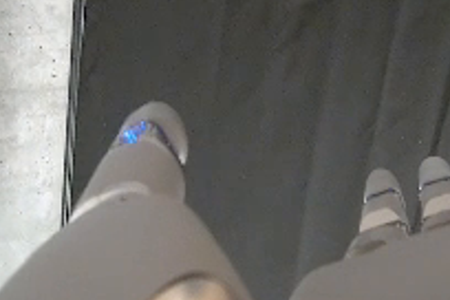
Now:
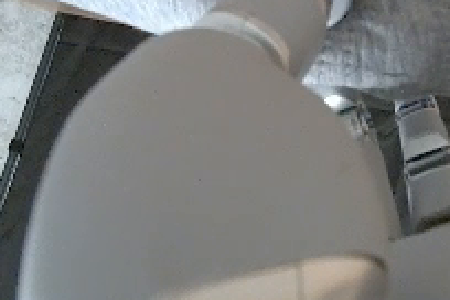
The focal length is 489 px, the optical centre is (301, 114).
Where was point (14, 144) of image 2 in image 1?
out of view
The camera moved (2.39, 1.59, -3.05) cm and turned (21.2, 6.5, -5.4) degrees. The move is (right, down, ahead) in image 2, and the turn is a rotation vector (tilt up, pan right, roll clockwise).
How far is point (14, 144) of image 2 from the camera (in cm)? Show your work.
Match in image 1: out of view, so can't triangulate
Estimated depth ≈ 100.8 cm
